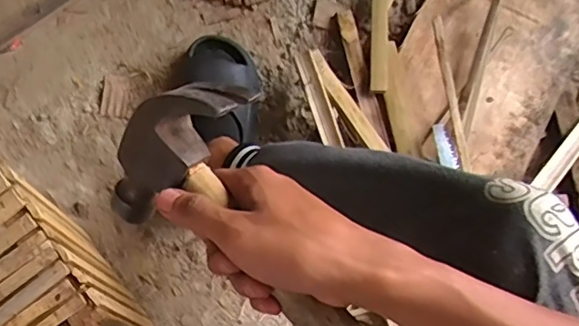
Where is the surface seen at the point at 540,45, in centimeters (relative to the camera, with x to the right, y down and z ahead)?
(35.7, -16.2, 83.9)

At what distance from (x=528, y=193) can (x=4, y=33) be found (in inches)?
28.91

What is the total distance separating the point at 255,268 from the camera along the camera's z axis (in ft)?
0.921

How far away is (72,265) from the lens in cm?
47.7

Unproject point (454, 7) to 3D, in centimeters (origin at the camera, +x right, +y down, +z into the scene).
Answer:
(23.9, -22.2, 85.5)

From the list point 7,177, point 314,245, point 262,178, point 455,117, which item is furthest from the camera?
point 455,117

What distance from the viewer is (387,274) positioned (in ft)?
0.884

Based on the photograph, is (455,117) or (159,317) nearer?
(159,317)

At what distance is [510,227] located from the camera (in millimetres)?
350

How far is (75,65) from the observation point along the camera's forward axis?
77.2 cm

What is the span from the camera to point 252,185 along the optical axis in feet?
0.999

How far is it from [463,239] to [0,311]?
38.8 centimetres

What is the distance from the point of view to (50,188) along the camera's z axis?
2.335 ft

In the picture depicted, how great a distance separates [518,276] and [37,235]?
396 millimetres

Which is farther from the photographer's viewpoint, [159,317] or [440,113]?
[440,113]

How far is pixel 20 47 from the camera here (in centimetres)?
77.6

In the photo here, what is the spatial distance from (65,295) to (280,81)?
46.0cm

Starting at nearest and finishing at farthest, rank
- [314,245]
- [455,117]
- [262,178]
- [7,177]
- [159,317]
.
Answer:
1. [314,245]
2. [262,178]
3. [7,177]
4. [159,317]
5. [455,117]

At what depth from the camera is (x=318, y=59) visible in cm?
76.3

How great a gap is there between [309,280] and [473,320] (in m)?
0.087

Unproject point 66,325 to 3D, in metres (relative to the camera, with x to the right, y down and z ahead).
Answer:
(-0.198, 0.144, 0.454)

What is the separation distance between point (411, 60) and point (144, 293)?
0.500 metres

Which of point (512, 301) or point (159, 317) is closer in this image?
point (512, 301)
